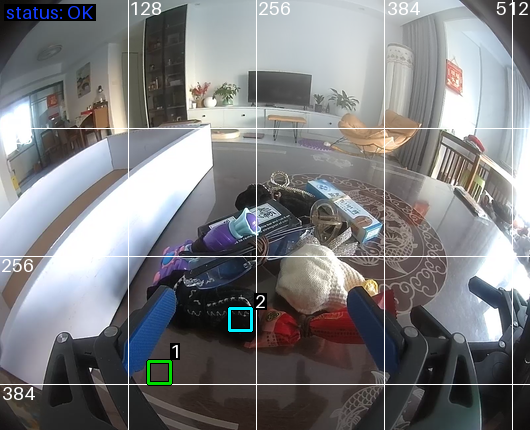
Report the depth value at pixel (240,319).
0.165 metres
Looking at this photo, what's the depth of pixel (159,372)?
0.143 metres
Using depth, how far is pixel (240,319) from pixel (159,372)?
0.101 metres
